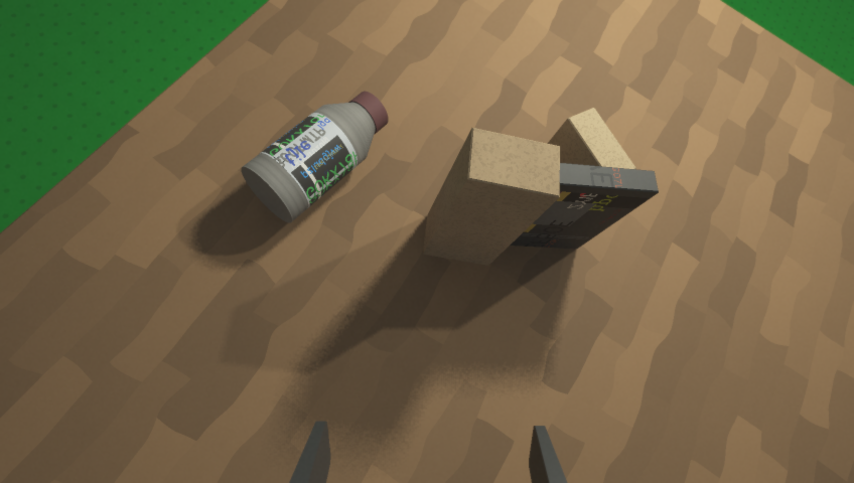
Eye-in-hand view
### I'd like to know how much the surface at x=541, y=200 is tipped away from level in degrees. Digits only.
90

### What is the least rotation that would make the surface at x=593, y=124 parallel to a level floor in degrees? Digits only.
0

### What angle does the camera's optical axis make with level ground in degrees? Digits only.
67

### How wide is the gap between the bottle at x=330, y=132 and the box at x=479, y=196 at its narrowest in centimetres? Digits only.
6

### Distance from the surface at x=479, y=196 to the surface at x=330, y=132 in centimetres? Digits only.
12

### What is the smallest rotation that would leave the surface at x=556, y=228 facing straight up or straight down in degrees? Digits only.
90

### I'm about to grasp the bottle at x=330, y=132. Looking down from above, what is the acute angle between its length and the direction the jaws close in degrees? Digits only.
50

